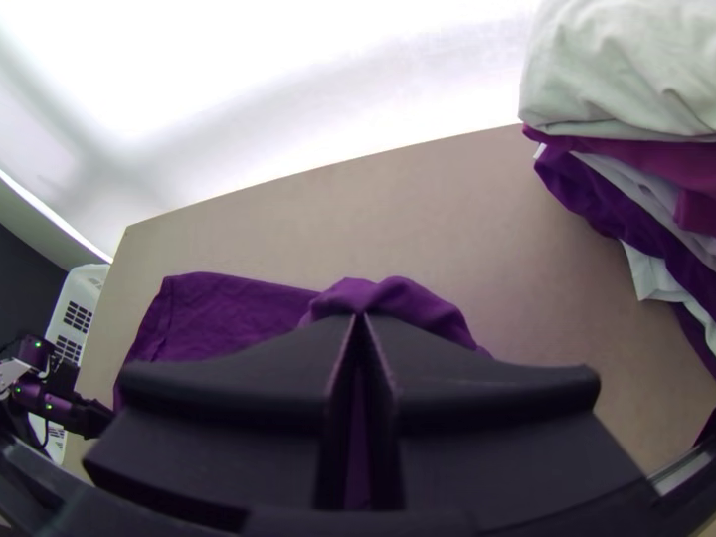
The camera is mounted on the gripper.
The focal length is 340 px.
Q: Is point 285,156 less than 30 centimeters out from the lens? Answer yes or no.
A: No.
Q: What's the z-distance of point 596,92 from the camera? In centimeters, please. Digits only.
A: 14.0
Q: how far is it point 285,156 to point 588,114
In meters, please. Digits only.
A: 0.492
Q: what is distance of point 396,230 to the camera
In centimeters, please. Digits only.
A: 37.6
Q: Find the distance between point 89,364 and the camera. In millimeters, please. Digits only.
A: 546
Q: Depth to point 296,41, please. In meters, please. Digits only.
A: 0.368
